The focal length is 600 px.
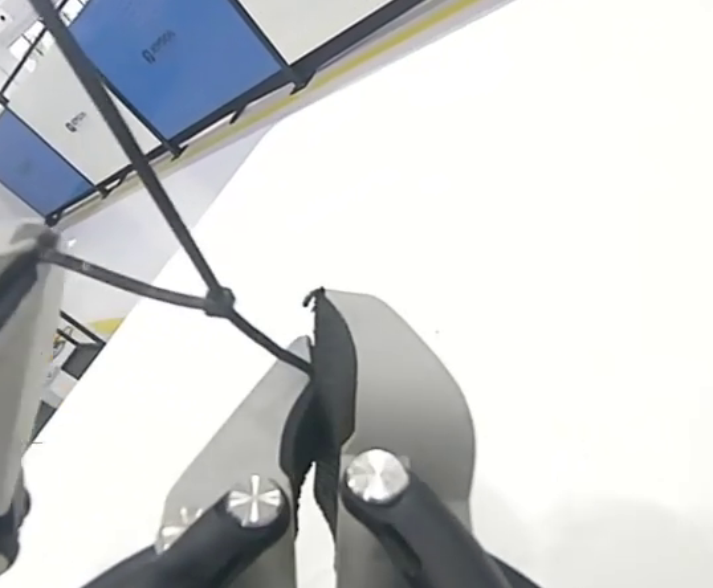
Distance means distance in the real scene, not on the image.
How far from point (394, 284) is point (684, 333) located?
0.152 m

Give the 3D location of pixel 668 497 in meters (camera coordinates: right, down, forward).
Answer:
(0.085, 0.056, 0.157)

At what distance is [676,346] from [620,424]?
3.1cm

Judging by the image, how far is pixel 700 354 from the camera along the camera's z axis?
17.8 cm

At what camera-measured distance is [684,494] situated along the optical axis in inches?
6.09

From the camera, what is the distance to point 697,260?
0.201 meters

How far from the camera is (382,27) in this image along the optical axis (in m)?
2.569

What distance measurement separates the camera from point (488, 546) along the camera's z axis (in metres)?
0.181

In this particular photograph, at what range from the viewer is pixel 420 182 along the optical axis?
1.182ft

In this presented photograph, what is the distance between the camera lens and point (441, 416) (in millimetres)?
95

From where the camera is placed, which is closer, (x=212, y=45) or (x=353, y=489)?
(x=353, y=489)

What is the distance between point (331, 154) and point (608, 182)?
0.261 metres

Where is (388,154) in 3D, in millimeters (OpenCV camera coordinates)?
(22, -93, 413)

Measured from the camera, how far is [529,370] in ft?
0.714

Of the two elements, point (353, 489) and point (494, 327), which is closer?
point (353, 489)

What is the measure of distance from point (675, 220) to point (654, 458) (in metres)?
0.097

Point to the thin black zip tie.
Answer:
(76, 62)

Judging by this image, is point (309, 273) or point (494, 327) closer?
point (494, 327)
